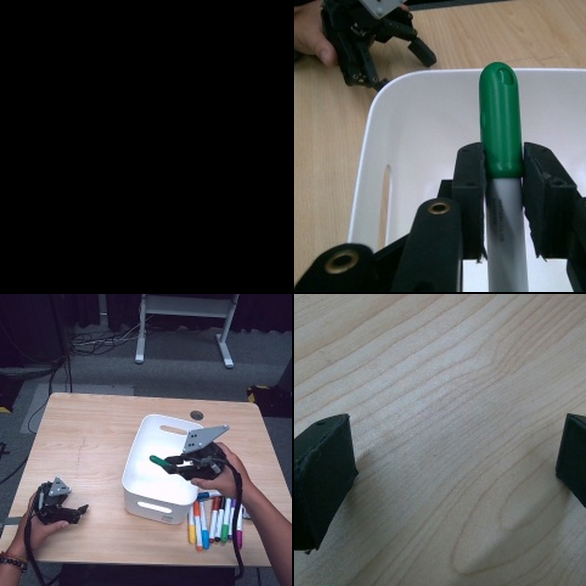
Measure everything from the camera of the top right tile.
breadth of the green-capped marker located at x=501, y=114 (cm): 1.6
